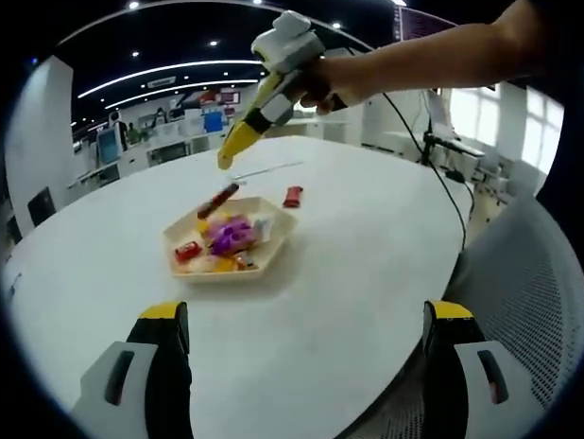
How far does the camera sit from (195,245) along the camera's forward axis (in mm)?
277

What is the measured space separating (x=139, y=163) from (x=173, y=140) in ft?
1.665

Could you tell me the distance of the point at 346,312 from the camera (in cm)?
20.2

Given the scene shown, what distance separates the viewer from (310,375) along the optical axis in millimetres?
141

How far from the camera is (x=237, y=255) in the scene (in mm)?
263

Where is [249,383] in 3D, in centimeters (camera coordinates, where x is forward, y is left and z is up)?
(13.3, 4.1, -14.8)

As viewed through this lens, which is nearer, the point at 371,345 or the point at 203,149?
the point at 371,345

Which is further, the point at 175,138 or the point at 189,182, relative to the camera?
the point at 175,138

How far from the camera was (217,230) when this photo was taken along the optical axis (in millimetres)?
305

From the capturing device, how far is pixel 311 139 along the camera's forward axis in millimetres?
1203

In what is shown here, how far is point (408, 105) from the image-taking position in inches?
133.69

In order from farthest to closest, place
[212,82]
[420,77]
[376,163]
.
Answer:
[212,82] → [376,163] → [420,77]

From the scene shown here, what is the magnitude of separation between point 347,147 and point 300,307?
996mm

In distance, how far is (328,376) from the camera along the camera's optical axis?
13.9 centimetres

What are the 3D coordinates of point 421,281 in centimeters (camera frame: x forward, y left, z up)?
(22.8, -18.1, -8.7)

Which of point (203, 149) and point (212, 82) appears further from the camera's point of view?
point (212, 82)

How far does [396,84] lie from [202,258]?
0.333m

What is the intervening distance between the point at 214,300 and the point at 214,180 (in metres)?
0.454

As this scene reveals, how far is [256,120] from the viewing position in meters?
0.208

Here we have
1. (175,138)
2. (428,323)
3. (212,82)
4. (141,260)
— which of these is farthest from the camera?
(212,82)

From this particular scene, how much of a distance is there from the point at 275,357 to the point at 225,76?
729.0cm

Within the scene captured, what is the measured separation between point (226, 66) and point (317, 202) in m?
6.673

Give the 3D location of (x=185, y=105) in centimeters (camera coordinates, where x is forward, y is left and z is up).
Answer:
(519.9, 360.8, 378.8)
